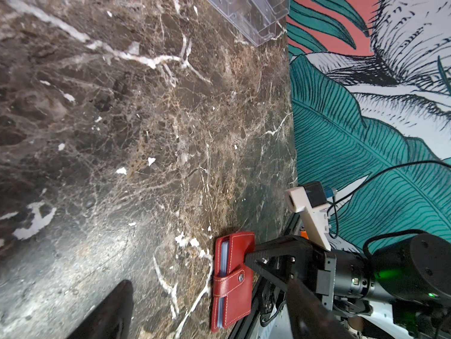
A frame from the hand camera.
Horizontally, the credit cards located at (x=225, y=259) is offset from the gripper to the right.
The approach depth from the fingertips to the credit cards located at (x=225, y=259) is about 123 millimetres.
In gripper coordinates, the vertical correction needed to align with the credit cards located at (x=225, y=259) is 118 millimetres down.
